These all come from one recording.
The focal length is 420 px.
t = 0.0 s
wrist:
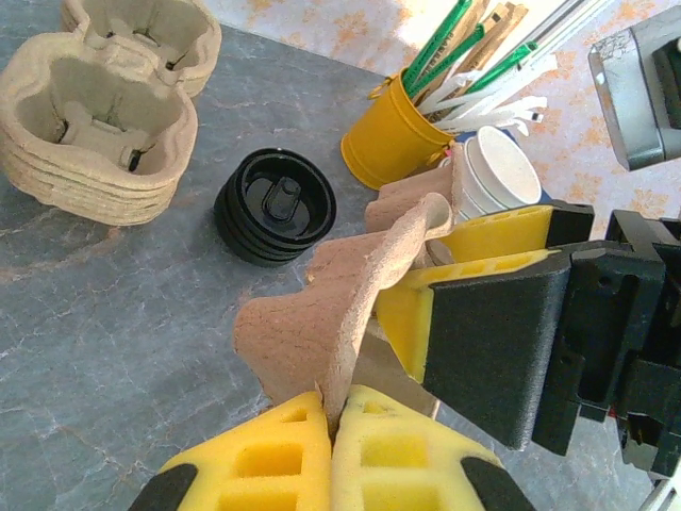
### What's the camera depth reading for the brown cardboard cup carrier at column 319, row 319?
10.0 cm.

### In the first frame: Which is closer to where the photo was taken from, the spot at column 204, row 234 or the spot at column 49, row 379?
The spot at column 49, row 379.

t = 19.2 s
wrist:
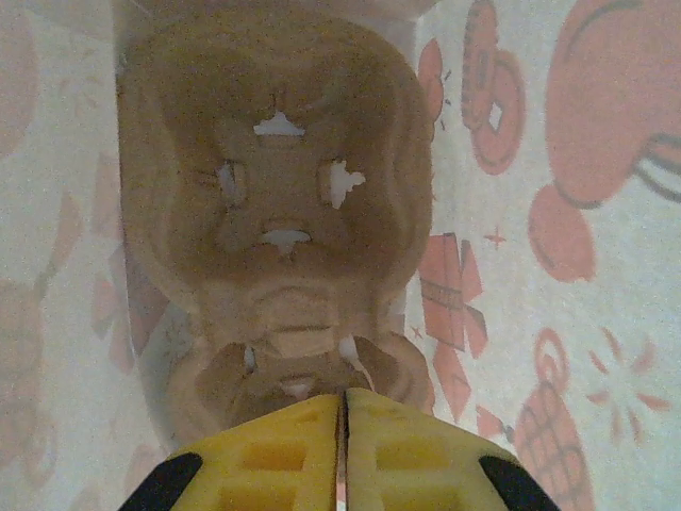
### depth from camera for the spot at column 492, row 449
6.5 cm.

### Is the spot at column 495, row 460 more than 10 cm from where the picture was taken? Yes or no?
No.

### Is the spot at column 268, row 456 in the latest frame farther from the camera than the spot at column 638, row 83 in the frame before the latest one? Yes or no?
No.

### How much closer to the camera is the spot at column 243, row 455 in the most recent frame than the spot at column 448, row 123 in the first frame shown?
39.3 cm.

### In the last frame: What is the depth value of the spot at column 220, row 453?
6.5 cm.

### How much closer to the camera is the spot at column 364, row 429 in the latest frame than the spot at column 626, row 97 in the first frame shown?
4.7 cm.

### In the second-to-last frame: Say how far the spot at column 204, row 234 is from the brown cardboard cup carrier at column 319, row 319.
28.5 cm.

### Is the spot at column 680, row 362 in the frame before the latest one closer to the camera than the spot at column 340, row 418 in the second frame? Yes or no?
No.

